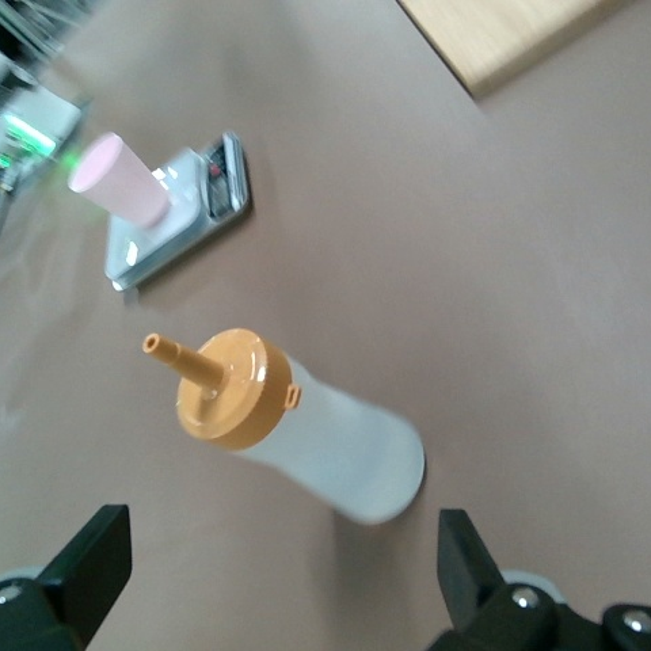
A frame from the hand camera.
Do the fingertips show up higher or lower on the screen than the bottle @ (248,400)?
Lower
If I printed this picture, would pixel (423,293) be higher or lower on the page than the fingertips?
Higher
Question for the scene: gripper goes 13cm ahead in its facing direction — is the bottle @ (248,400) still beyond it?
No
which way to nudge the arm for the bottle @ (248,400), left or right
left
